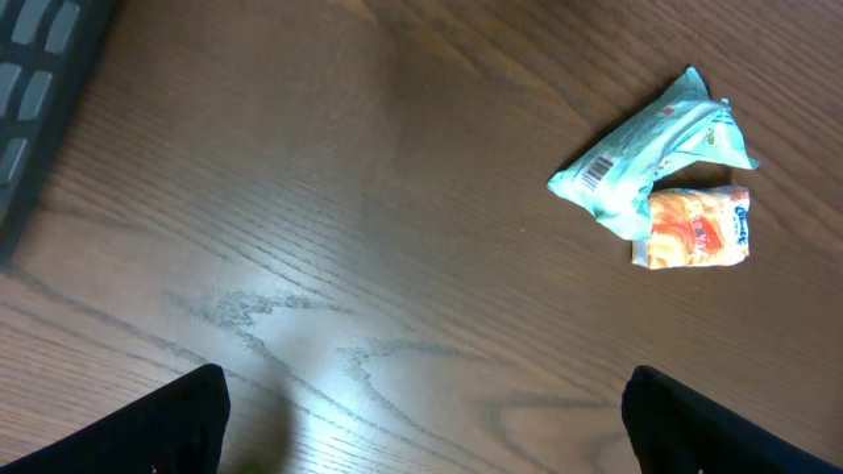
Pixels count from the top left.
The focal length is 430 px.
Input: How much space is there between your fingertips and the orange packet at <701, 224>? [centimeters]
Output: 27.5 centimeters.
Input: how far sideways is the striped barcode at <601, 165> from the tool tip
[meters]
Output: 0.115 meters right.
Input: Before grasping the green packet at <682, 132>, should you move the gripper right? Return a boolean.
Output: True
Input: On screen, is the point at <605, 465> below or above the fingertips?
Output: Below.
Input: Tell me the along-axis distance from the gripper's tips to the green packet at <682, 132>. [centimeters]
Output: 19.3 centimeters.
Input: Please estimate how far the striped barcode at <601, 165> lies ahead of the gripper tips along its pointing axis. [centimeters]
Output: 20.0 centimeters.
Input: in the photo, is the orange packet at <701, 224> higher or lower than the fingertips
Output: Higher.
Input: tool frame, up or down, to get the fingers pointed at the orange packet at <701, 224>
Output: Down.
